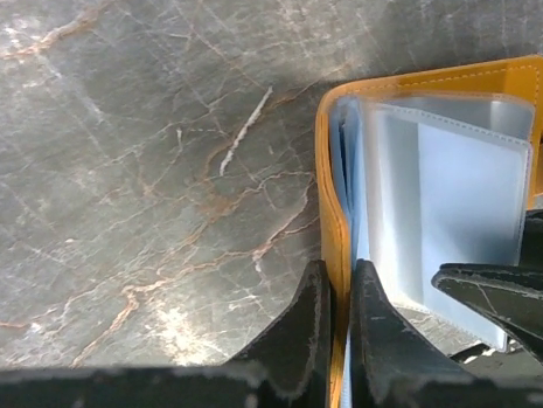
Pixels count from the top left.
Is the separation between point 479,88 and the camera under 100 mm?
Nope
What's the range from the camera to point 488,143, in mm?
The camera is 143 mm from point 488,143.
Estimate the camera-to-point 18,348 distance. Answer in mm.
Point 18,348 sits about 197 mm away.
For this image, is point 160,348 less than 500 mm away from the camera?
Yep
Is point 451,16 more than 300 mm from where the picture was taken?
Nope
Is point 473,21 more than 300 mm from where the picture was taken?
Nope
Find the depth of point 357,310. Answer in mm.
Looks like 100 mm.
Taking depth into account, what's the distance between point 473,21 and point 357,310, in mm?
About 121 mm apart.
